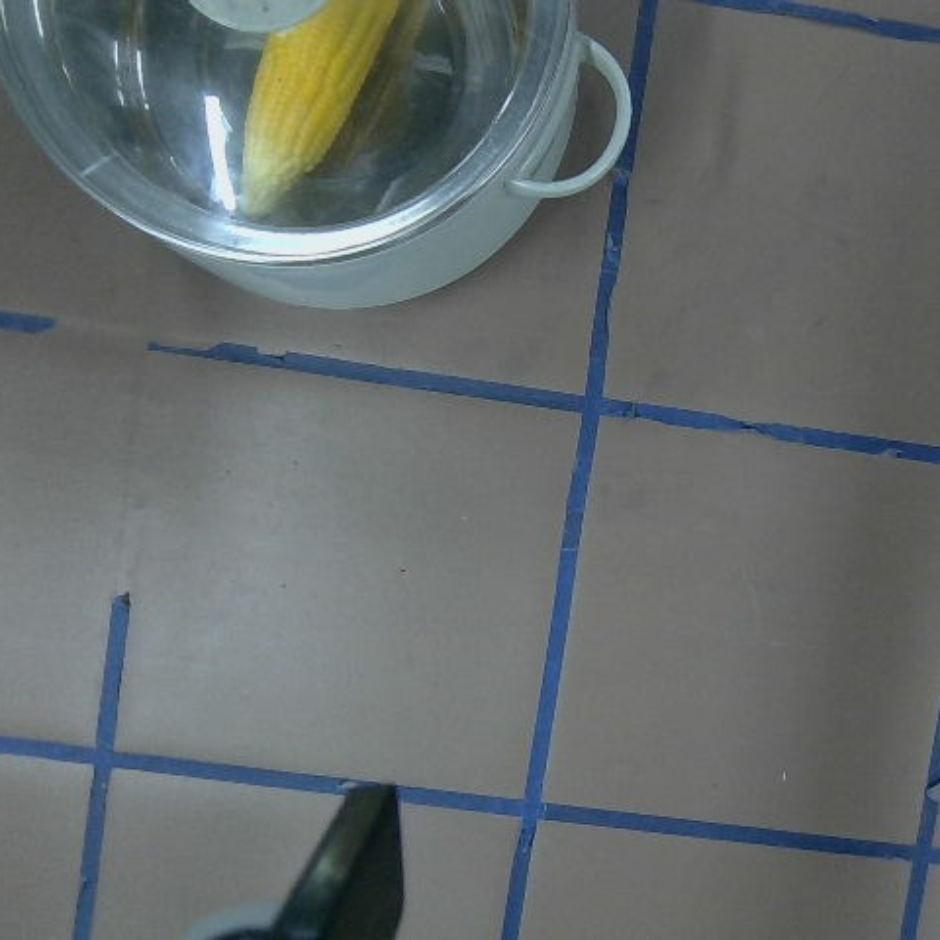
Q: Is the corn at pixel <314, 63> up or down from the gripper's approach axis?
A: up
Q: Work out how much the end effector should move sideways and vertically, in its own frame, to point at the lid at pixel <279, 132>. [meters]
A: left by 0.162 meters and up by 0.184 meters
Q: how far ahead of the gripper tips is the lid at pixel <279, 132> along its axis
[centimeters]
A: 28.0 centimeters
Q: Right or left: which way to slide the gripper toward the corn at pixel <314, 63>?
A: left
